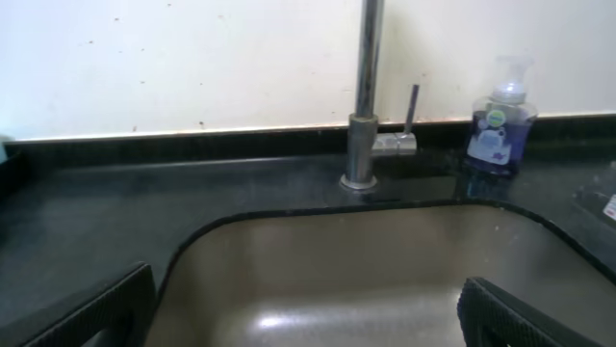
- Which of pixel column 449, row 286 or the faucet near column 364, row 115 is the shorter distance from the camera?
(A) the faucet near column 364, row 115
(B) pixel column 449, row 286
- A
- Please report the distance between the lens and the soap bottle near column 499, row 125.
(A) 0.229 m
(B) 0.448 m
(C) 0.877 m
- B
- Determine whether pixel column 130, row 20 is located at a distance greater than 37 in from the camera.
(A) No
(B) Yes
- A
